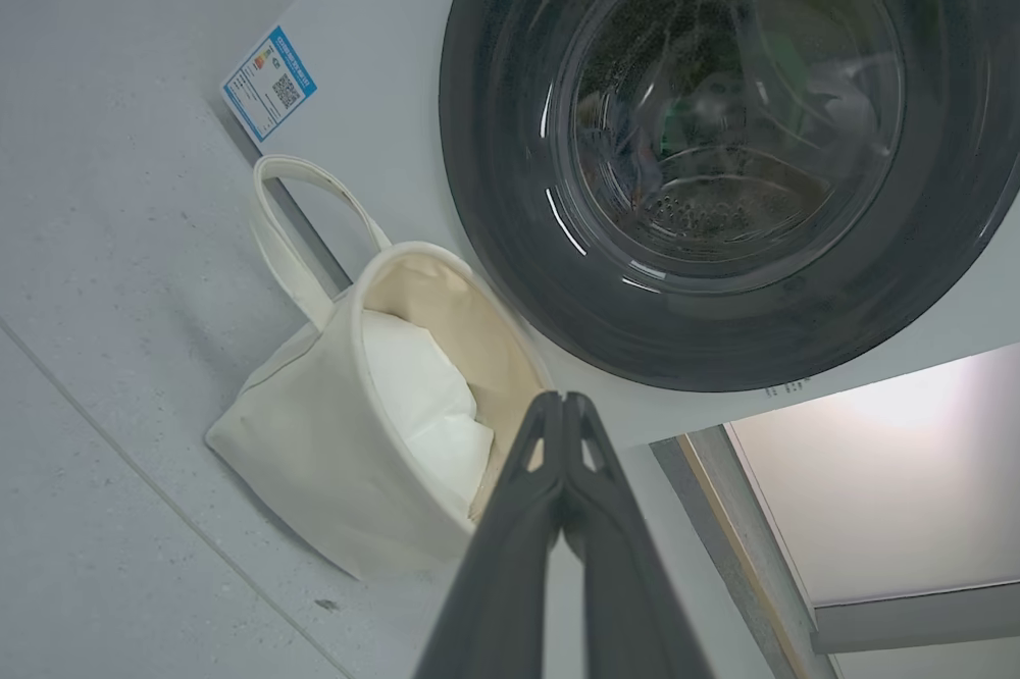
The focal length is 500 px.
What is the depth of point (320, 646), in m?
0.49
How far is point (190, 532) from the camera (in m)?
0.42
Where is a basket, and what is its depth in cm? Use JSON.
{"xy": [304, 445], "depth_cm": 40.4}
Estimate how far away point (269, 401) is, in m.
0.41
